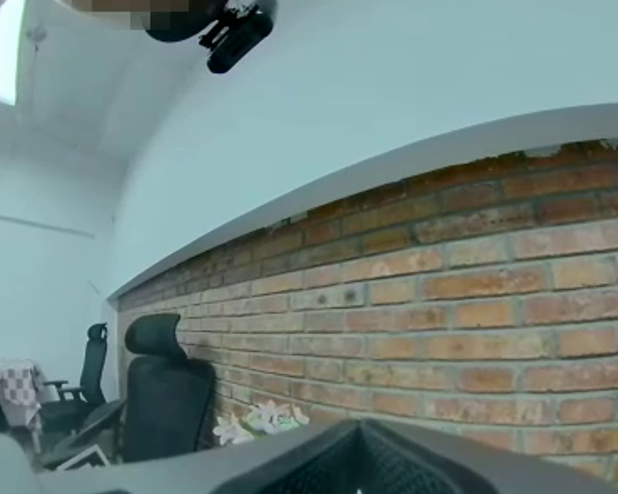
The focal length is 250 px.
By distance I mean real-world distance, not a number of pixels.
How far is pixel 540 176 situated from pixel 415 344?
1.358 feet

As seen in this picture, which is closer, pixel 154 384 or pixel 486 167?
pixel 486 167

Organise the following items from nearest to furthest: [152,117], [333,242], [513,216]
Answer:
[513,216], [333,242], [152,117]

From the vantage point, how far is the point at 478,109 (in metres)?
0.333

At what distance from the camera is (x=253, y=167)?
0.717 meters

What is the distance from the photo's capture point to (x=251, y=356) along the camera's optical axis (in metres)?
0.766

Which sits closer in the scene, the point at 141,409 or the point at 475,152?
the point at 475,152

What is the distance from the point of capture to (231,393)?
805mm

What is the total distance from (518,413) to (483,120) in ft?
1.613

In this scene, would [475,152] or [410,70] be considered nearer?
[475,152]

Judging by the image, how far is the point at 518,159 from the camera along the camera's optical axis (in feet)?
1.281

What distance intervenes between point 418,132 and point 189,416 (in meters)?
1.133

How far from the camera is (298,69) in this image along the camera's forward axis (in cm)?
71.6

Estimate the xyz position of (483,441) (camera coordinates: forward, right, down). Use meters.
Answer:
(0.297, 0.306, 0.342)

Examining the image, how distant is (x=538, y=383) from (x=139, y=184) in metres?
2.637

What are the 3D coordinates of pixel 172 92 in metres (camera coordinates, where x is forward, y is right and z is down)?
(2.180, -1.292, -1.468)

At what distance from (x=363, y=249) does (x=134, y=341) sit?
107.0cm

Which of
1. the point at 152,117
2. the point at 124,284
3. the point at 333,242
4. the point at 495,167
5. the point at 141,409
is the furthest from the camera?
the point at 152,117

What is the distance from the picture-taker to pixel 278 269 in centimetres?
76.7

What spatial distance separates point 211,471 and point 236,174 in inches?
31.44

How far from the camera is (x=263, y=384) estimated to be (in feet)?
2.303

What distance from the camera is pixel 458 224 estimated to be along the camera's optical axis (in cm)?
44.5

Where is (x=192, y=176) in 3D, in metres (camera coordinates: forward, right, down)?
(1.059, -0.491, -0.307)
